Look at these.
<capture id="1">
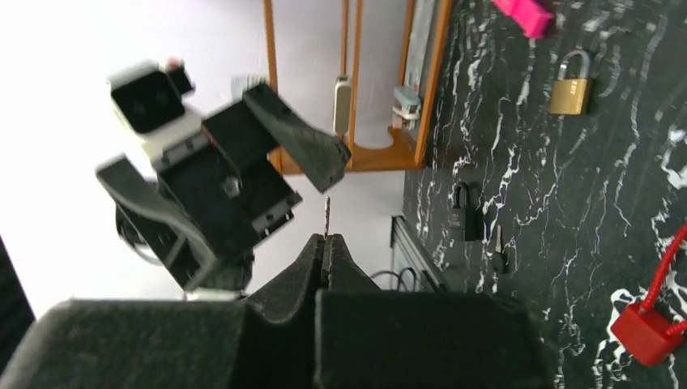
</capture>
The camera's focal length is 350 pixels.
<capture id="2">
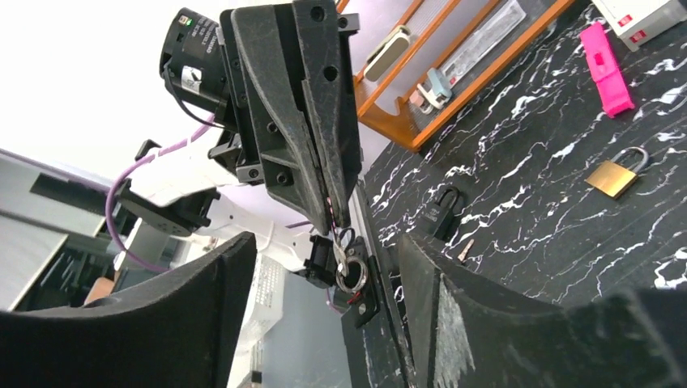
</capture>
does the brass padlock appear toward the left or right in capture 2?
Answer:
right
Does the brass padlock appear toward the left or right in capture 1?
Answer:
right
